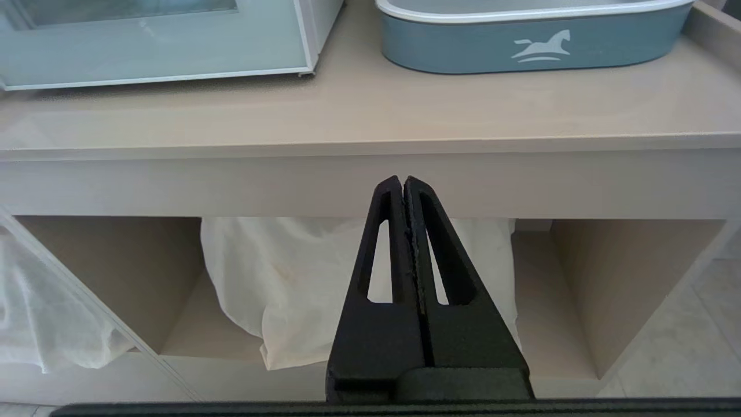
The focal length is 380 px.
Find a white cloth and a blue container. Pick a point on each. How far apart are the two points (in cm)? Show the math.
White cloth: at (279, 258), depth ≈ 61.6 cm
Blue container: at (448, 36), depth ≈ 37.7 cm
Gap in the image plane ≈ 34.2 cm
Depth gap = 61.6 − 37.7 = 23.9 cm
Total distance = √(gap in the image plane² + depth gap²) = √(34.2² + 23.9²) = 41.7 cm
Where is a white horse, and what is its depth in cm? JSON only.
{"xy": [549, 47], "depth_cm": 37.4}
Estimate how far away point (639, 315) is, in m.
0.522
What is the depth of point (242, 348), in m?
0.725
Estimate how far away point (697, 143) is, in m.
0.301
